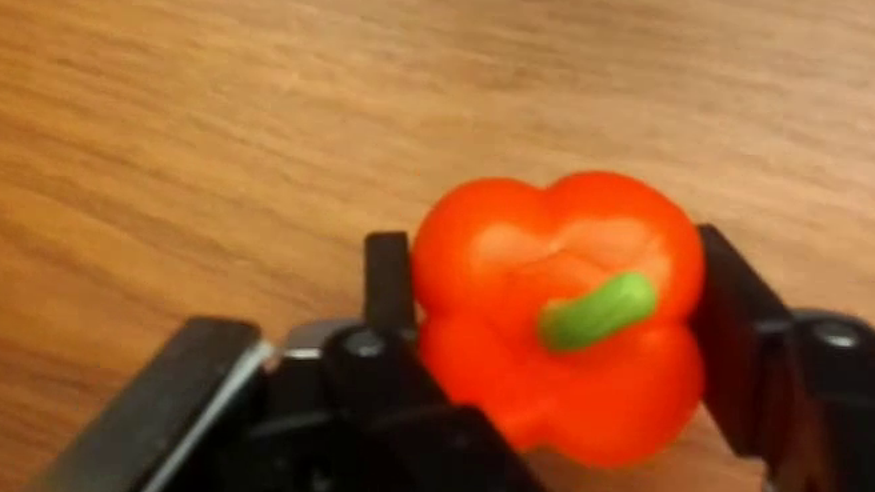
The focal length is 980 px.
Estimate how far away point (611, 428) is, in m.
0.150
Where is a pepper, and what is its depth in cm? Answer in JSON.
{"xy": [558, 268], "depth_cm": 15.2}
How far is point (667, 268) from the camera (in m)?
0.151
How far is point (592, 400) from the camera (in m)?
0.150
